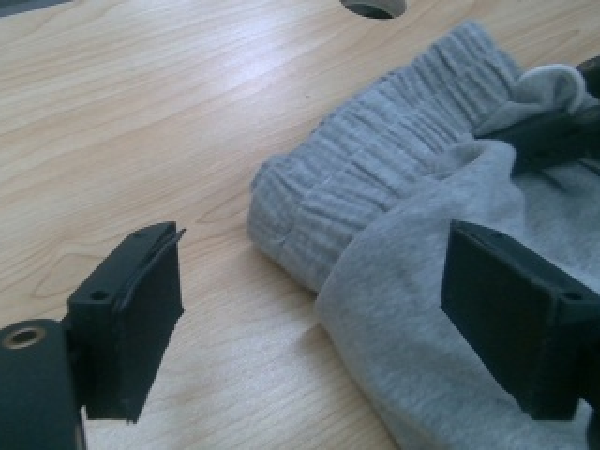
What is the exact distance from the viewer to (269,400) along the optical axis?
13.9 cm

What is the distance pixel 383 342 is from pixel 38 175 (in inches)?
6.35

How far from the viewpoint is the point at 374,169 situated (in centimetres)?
15.7

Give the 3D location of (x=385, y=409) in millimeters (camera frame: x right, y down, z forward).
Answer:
(27, 58, 130)

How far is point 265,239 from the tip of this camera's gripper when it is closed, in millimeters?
48

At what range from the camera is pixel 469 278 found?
3.58 inches

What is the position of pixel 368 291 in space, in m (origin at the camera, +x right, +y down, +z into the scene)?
(0.020, 0.019, 0.120)

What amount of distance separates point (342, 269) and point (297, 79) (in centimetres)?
14.7

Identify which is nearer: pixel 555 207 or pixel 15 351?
pixel 15 351

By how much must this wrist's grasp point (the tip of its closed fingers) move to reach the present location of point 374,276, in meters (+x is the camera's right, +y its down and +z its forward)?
(0.020, 0.008, 0.006)

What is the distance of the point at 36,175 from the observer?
6.82 inches

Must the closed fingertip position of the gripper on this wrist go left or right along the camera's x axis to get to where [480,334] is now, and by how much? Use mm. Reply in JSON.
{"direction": "right", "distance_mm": 37}

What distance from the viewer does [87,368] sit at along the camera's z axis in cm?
6.6

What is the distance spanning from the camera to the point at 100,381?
68 millimetres

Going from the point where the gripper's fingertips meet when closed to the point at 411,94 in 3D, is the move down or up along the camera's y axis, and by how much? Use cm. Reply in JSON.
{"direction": "up", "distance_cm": 6.4}

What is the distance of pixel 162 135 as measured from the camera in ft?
0.644

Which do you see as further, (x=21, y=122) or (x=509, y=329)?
(x=21, y=122)

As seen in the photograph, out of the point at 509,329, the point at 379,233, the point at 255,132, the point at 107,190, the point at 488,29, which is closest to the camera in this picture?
the point at 509,329

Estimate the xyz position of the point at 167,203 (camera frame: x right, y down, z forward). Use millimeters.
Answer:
(-58, -10, 175)

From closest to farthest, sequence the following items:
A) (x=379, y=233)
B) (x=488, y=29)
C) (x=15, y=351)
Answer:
1. (x=15, y=351)
2. (x=379, y=233)
3. (x=488, y=29)

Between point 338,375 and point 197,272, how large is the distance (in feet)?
0.217

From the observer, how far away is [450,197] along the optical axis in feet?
0.416

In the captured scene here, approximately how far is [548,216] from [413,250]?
108mm

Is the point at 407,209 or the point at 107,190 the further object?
the point at 107,190

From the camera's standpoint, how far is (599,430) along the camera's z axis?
6.8cm

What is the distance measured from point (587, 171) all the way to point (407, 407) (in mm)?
149

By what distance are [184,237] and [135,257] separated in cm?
9.0
